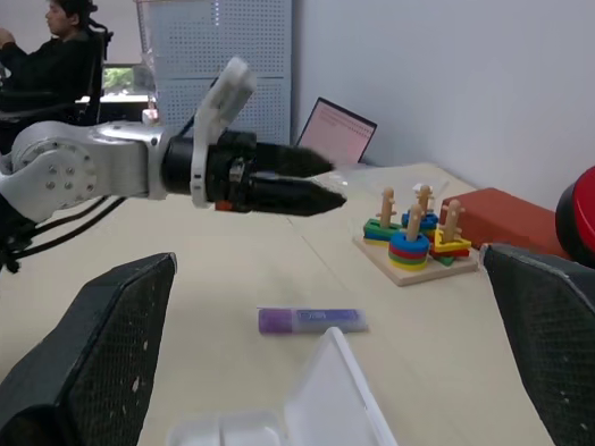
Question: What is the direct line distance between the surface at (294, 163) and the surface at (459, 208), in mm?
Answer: about 297 mm

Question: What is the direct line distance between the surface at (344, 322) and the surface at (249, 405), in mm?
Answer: about 139 mm

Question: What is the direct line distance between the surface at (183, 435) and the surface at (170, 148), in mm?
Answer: about 220 mm

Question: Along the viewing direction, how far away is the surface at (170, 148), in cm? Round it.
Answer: about 34 cm

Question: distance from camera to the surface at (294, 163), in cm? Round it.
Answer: about 39 cm

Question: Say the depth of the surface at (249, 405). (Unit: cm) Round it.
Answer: about 37 cm

